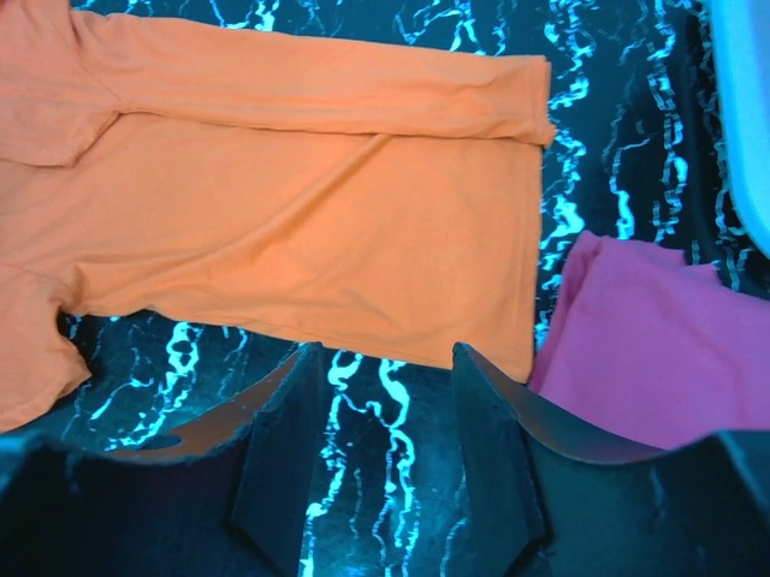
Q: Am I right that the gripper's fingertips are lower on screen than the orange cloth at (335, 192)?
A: Yes.
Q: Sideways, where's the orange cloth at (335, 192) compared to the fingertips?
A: Left 4.6 centimeters.
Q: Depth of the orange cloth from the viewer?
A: About 41.6 centimeters.
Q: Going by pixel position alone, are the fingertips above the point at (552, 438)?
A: Yes.
